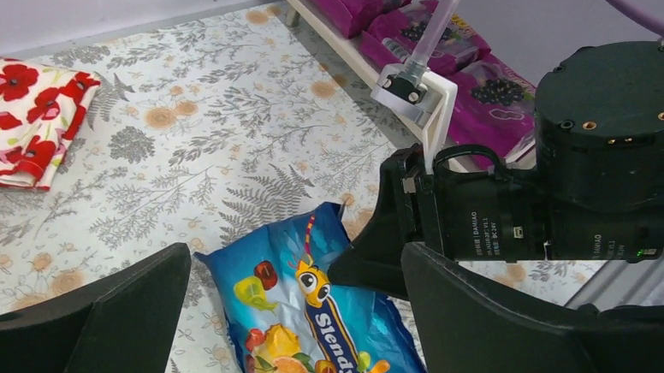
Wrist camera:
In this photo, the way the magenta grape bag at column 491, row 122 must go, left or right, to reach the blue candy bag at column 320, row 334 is left.
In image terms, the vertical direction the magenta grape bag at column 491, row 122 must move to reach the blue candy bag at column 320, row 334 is down.
